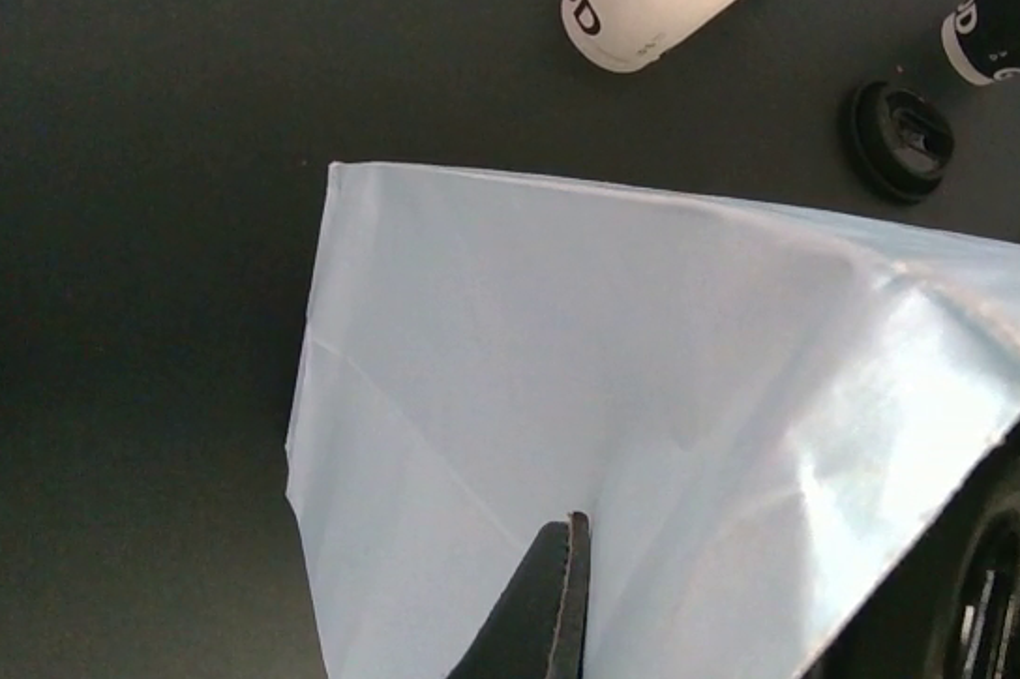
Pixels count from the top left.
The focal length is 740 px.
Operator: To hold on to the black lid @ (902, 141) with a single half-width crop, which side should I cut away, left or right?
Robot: left
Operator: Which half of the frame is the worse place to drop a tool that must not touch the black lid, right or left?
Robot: right
